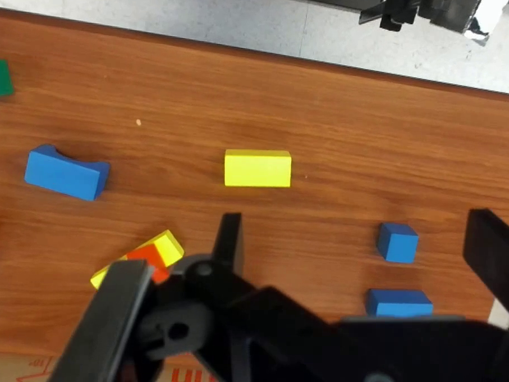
<question>In this photo, which edge of the blue block located at (73, 177) faces toward the blue cube located at (397, 243): right or left?</question>
<answer>Right</answer>
<question>If a level laser beam moves upward across the image from its bottom, which of the yellow block located at (255, 167) or the blue cube located at (397, 243) does it cross first?</question>
<answer>The blue cube</answer>
<question>If the yellow block located at (255, 167) started tipping sideways toward the blue cube located at (397, 243), which side of the yellow block located at (255, 167), right or left as the camera sees it, would need a brace?</question>
<answer>Right</answer>
<question>If the robot must leave behind whichever item appears nearer the bottom of the photo, which of the blue cube located at (397, 243) or the blue block located at (73, 177) does it take?</question>
<answer>The blue block</answer>
<question>If I put my fingers on the right side of the yellow block located at (255, 167), from the camera's view, are they between the yellow block located at (255, 167) and the blue block located at (73, 177)?</question>
<answer>No</answer>
